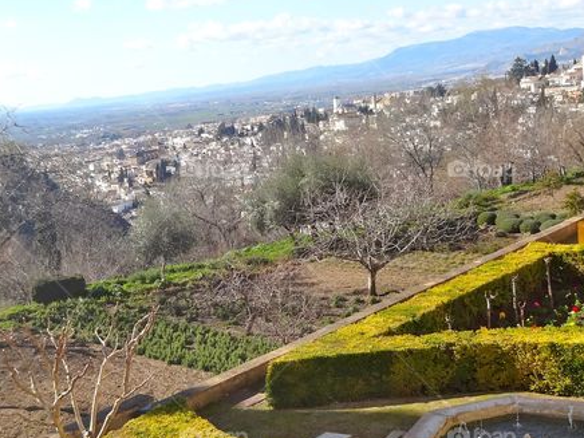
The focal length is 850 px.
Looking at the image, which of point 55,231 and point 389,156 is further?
point 389,156

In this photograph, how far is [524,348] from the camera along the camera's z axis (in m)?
11.0

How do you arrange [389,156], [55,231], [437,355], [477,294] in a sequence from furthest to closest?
1. [389,156]
2. [55,231]
3. [477,294]
4. [437,355]

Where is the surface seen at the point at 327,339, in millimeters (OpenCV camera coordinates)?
(480, 1691, 11923)

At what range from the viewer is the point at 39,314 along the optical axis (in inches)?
778

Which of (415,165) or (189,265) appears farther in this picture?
(415,165)

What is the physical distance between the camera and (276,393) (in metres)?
11.0

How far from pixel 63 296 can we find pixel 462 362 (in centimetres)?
1369

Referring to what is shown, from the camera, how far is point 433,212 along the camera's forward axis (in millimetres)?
24061

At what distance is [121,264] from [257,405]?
2260cm

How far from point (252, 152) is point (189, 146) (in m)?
16.9

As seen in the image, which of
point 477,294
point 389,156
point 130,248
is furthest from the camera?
point 389,156

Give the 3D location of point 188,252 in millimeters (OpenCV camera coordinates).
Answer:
(-4267, 1377, 34365)

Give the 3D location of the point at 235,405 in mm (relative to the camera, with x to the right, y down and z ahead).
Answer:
(-754, 2452, 11037)

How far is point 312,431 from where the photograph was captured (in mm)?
9938

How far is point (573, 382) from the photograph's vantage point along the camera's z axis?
10.9 m

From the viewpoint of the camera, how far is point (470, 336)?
449 inches

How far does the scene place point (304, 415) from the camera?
10.5 metres

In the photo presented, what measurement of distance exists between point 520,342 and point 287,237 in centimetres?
2278

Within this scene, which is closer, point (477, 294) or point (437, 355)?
point (437, 355)

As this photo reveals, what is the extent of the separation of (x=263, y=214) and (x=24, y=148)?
40.0 feet

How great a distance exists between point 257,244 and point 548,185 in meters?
11.0

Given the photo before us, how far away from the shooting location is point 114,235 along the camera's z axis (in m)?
34.3
